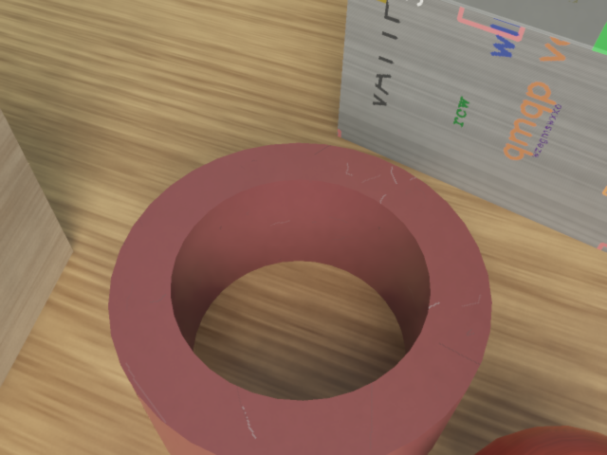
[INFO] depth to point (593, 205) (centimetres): 22.7
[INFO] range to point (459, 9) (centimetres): 20.1
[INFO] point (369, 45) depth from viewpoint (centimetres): 23.2
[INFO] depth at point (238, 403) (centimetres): 15.1
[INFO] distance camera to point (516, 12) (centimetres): 19.7
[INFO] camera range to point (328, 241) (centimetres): 22.2
